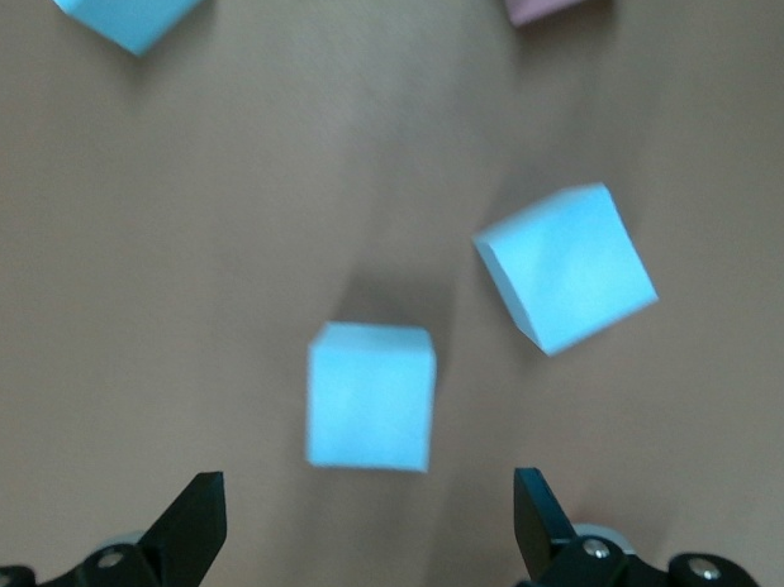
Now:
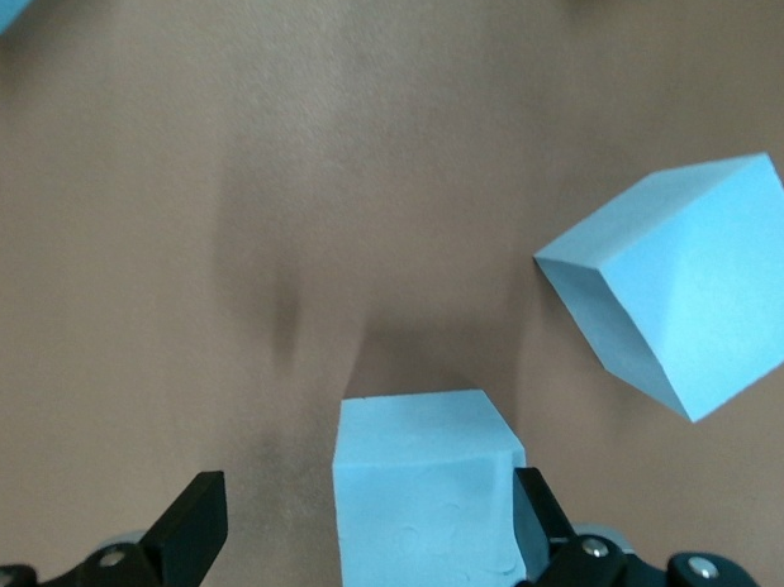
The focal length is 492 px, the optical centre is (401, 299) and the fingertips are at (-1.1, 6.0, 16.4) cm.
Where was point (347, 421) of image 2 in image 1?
[327, 331]
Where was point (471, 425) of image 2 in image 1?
[409, 343]
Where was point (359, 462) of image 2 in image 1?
[328, 349]
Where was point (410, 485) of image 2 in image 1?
[359, 368]
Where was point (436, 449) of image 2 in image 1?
[380, 351]
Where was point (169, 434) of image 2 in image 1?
[210, 334]
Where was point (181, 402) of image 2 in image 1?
[220, 313]
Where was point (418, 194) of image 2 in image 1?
[397, 187]
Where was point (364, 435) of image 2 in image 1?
[335, 338]
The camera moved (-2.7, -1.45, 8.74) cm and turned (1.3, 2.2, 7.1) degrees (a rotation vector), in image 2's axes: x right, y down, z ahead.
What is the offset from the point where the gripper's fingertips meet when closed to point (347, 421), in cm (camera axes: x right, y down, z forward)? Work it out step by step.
Match in image 1: (327, 331)
Lens distortion: small
Corrected for the turn = (327, 331) rotated by (-1.3, -2.2, -7.1) degrees = (313, 353)
Shift in y = 353 − 421 = -68 px
Pixels from centre = 353 − 299 = 54 px
Depth = (focal length × move down − pixels from centre × move ahead) / shift = (492 × (-1.45) − 54 × 8.74) / (-68) = (-713.4 − 471.96) / (-68) = -1185.36 / (-68) = 17.4 cm
Right of the camera = (x − centre x) × depth / focal length = (347 − 401) × 17.4 / 492 = -1.9 cm
Down from the camera = (y − centre y) × depth / focal length = (421 − 299) × 17.4 / 492 = 4.3 cm
From the fingertips = (right, down, depth) − fingertips = (-1.9, 4.3, 17.4) − (-1.1, 6.0, 16.4) = (-0.8, -1.7, 1.0) cm
Would the fingertips close on that exact spot? maybe
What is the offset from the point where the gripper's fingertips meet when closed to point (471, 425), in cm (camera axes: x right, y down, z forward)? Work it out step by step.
Match in image 1: (409, 343)
Lens distortion: small
Corrected for the turn = (409, 343) rotated by (-1.3, -2.2, -7.1) degrees = (396, 354)
Shift in x = 396 − 471 = -75 px
Pixels from centre = 396 − 401 = -5 px
Depth = (focal length × move right − pixels from centre × move ahead) / shift = (492 × (-2.7) − (-5) × 8.74) / (-75) = (-1328.4 − (-43.7)) / (-75) = -1284.7 / (-75) = 17.1 cm
Right of the camera = (x − centre x) × depth / focal length = (471 − 401) × 17.1 / 492 = 2.4 cm
Down from the camera = (y − centre y) × depth / focal length = (425 − 299) × 17.1 / 492 = 4.4 cm
From the fingertips = (right, down, depth) − fingertips = (2.4, 4.4, 17.1) − (-1.1, 6.0, 16.4) = (3.5, -1.6, 0.7) cm
Would the fingertips close on that exact spot? maybe
